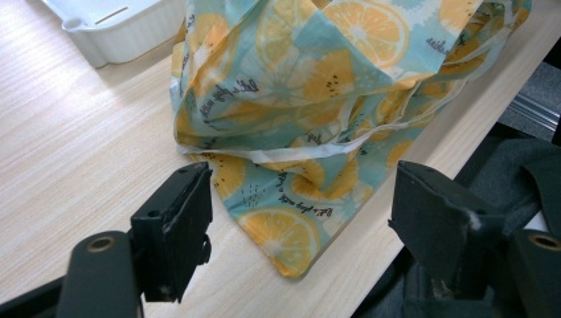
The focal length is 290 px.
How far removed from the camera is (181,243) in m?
0.075

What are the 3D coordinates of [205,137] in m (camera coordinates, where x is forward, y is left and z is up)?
(0.177, 0.046, 0.014)

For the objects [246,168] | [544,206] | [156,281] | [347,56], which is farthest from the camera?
[544,206]

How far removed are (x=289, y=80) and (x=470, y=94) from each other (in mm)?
186

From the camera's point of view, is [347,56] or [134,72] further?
[134,72]

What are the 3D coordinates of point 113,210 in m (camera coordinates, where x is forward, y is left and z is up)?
(0.180, 0.105, -0.032)

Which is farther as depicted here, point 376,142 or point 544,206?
point 544,206

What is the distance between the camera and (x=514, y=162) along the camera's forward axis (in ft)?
0.892

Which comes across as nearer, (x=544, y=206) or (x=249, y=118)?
(x=249, y=118)

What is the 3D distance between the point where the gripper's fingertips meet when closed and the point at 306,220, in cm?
6.3

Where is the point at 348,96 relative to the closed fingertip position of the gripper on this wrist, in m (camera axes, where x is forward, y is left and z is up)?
(0.010, -0.020, 0.035)

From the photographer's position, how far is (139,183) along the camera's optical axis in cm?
18.8

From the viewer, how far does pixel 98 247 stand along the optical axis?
0.064 meters

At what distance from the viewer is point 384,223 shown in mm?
177

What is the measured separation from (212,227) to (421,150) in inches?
5.96

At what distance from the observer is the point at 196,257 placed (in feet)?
0.285

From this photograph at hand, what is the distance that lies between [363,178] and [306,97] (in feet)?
0.277

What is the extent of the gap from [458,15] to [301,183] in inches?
4.98

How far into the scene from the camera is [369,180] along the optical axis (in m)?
0.186

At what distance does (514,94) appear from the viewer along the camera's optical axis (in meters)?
0.229

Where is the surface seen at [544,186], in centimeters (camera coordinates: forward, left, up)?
(24.3, -22.5, -2.3)

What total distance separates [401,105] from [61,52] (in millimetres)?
288

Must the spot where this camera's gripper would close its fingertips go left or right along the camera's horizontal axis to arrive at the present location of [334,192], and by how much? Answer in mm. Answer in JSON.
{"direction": "right", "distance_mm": 24}

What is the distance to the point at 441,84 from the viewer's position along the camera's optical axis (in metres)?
0.207

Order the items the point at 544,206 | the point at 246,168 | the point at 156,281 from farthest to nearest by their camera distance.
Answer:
the point at 544,206 > the point at 246,168 > the point at 156,281

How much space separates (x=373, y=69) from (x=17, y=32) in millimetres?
328

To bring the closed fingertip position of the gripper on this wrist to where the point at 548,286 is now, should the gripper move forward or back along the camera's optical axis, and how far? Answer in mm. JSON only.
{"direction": "back", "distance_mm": 63}
